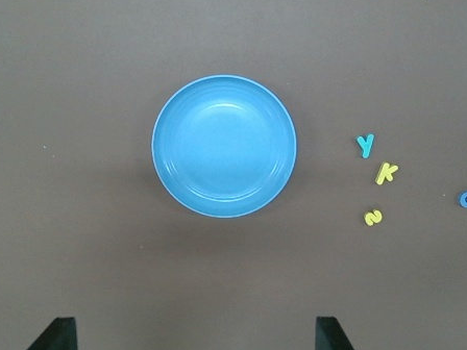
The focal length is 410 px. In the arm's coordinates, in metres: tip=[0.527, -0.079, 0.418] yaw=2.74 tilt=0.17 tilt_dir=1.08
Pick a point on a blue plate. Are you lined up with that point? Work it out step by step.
Blue plate: pixel (223, 132)
Where the gripper would land: (220, 142)
Error right in the picture ≈ 0.004 m
Error up in the picture ≈ 0.013 m
Picture right, in the arm's axes = (cos(yaw), sin(yaw)) = (cos(2.74), sin(2.74)) = (-0.920, 0.391)
Picture up, in the arm's axes = (-sin(yaw), cos(yaw)) = (-0.391, -0.920)
Move = error right · picture right + error up · picture up = 0.004 · (-0.920, 0.391) + 0.013 · (-0.391, -0.920) = (-0.009, -0.010) m
Target = tip + move = (0.527, -0.079) + (-0.009, -0.010) = (0.518, -0.089) m
Distance to move = √((-0.009)² + (-0.010)²) = 0.013 m
Lined up (within 0.02 m)? 0.013 < 0.02, so yes
